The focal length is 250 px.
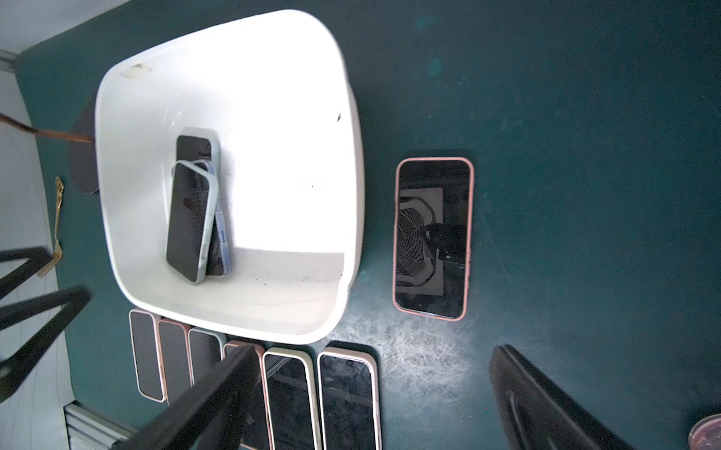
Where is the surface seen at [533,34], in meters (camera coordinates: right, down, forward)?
(0.144, -0.150, 0.219)

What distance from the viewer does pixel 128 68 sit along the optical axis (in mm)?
312

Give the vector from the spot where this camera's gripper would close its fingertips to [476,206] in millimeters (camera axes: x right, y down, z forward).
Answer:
(104, -62, 148)

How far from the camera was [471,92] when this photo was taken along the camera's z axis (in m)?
0.238

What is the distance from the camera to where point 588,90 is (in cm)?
20.9

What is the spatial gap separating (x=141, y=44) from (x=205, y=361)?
18.97 inches

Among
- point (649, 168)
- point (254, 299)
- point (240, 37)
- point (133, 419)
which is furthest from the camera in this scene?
point (133, 419)

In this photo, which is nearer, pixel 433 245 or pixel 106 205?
pixel 433 245

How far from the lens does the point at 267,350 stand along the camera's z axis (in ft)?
1.140

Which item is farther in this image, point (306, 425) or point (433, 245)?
point (306, 425)

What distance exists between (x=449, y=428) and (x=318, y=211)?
0.267 metres

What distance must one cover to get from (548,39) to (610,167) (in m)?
0.113

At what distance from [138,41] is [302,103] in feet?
1.113

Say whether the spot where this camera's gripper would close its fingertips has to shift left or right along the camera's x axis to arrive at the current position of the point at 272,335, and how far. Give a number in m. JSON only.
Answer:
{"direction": "left", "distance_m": 0.092}

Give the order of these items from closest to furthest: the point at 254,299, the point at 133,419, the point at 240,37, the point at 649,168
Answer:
the point at 649,168 < the point at 240,37 < the point at 254,299 < the point at 133,419

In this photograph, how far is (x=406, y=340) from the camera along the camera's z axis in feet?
0.923

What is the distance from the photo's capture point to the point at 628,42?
0.199m

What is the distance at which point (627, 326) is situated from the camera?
0.212 meters

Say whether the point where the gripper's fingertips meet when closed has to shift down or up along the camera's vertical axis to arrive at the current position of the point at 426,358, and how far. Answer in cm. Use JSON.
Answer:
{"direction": "down", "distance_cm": 9.0}

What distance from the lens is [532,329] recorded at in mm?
237

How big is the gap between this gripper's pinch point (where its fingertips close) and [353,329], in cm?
22.2

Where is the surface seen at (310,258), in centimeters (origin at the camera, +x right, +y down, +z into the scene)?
(-7.1, 4.6, 31.8)

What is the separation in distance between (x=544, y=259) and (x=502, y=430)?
167 millimetres

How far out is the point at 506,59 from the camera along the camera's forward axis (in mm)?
227

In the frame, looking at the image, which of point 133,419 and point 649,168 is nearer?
point 649,168

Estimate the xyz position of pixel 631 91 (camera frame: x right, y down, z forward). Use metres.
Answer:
(0.209, -0.095, 0.200)

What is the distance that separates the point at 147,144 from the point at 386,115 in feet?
1.119
